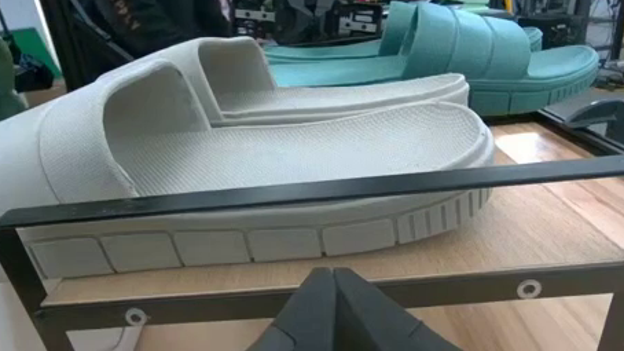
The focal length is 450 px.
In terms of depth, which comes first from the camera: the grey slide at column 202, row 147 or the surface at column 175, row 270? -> Should be the surface at column 175, row 270.
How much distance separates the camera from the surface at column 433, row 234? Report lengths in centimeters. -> Looks like 15.6 centimeters.
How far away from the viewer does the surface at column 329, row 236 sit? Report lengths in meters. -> It's about 0.149 meters away.
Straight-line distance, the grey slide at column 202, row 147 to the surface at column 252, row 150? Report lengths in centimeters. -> Around 2.4 centimeters, point to point.
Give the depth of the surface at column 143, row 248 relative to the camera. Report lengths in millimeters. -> Around 150 millimeters.
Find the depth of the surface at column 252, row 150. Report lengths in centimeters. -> The surface at column 252, row 150 sits about 19.4 centimeters away.
